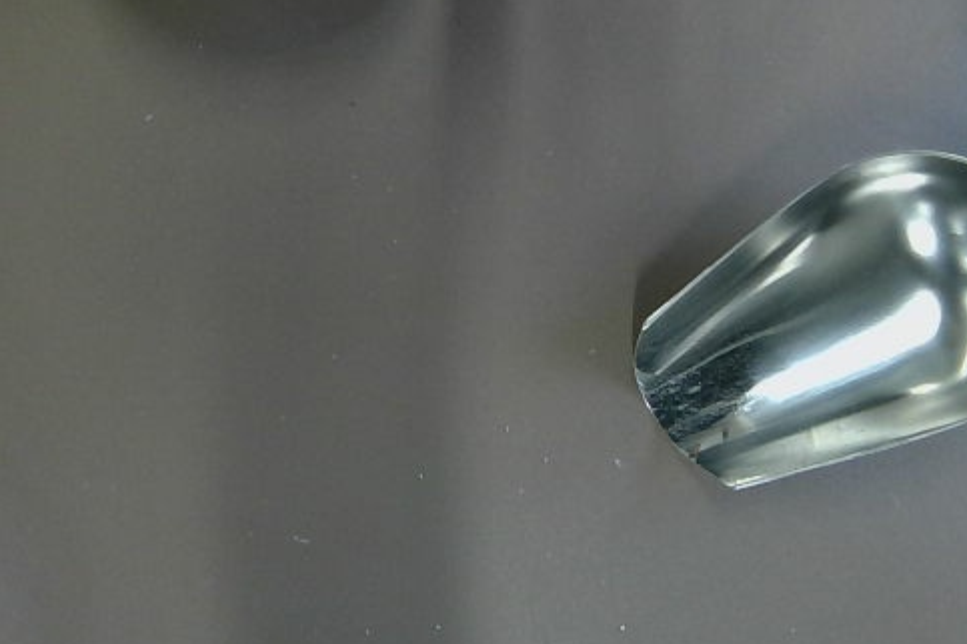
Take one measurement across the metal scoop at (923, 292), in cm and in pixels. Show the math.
Real span ≈ 9.7 cm
Opposite edges: (878, 157), (966, 421)
Span in pixels = √((966 - 878)² + (421 - 157)²) = 278 px
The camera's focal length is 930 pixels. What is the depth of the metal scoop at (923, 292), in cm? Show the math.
Distance from the camera = focal length · real span / span in pixels = 930 · 9.7 / 278 = 32.4 cm
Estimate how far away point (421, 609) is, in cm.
34.8
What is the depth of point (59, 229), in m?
0.353
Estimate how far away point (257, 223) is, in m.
0.353
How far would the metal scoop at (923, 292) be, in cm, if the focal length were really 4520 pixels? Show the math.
Distance from the camera = focal length · real span / span in pixels = 4520 · 9.7 / 278 = 157.7 cm
